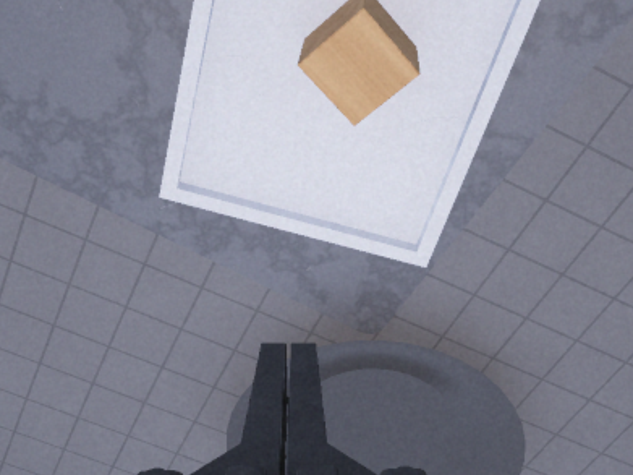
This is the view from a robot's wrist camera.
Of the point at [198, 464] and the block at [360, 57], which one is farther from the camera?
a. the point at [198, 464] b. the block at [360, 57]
a
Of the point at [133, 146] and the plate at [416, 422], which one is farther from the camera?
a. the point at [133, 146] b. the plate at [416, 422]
b
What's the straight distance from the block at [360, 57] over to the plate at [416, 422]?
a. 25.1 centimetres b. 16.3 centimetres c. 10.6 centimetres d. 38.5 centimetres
a
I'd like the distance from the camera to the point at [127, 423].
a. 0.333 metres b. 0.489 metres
b
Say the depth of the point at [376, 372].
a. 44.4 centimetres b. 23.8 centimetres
a
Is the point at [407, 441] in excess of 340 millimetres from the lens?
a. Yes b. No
a
